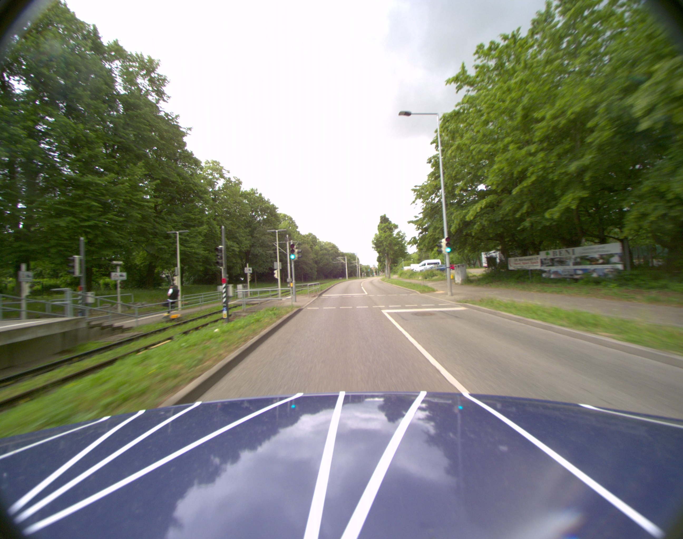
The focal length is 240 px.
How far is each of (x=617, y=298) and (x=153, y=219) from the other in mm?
30015

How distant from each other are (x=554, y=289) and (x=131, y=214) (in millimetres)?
26584

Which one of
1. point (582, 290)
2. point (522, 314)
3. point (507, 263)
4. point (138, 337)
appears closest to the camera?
point (522, 314)

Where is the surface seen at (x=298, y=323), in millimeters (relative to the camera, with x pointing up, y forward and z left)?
(-1731, 8067, 1502)

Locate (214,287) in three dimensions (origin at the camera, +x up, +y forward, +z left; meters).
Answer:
(-2.11, 33.40, 17.87)

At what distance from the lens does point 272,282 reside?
50507mm

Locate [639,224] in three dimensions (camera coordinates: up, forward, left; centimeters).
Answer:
(144, 718, -887)

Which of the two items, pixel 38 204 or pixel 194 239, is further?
pixel 194 239

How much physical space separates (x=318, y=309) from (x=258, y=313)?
8.65ft

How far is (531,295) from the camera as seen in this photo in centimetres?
1146

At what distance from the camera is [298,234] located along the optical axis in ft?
227

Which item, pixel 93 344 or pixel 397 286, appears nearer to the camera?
pixel 93 344

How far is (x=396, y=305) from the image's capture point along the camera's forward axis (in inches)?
465

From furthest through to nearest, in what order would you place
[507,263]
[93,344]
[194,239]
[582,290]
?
[194,239] → [507,263] → [582,290] → [93,344]

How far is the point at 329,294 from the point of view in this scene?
18.3 metres

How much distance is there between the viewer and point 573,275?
11.8 m

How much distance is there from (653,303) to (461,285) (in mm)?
11087

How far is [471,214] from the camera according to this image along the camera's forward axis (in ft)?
37.7

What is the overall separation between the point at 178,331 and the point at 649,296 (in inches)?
699

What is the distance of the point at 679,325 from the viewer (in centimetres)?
550

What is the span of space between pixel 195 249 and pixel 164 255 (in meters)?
3.87

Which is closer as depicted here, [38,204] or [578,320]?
[578,320]

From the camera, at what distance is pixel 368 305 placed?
39.7ft
